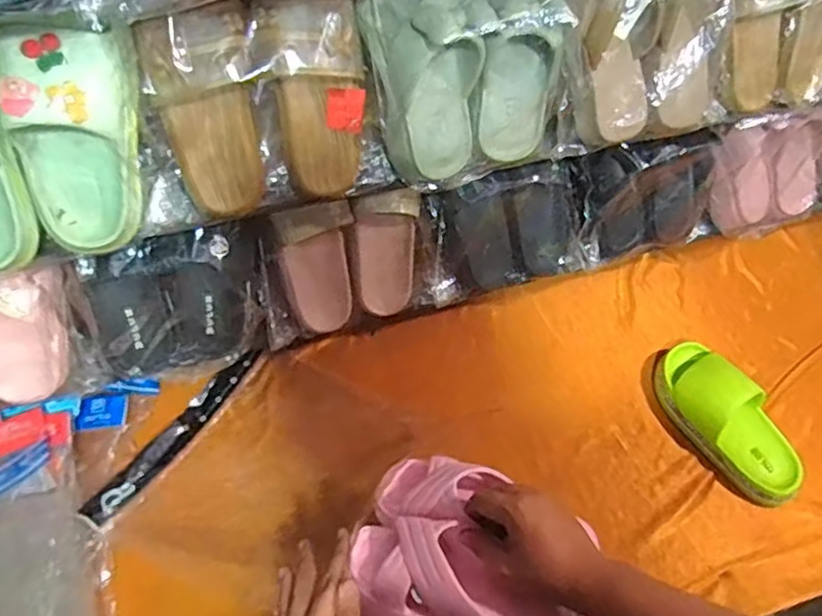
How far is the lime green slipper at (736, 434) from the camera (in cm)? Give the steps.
Edges: (662, 351), (798, 490)
Physical size across the line of sight ≈ 26.7 cm
Apparent size = sqrt((798 - 662)^2 + (490 - 351)^2) = 194 px
Focal length ≈ 640 px
Distance = focal length * physical size / apparent size = 640 * 26.7 / 194 = 88.1 cm
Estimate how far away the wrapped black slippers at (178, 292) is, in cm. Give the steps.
Edges: (77, 311), (260, 280)
Physical size across the line of sight ≈ 22.0 cm
Apparent size = sqrt((260 - 77)^2 + (311 - 280)^2) = 186 px
Distance = focal length * physical size / apparent size = 640 * 22.0 / 186 = 75.7 cm
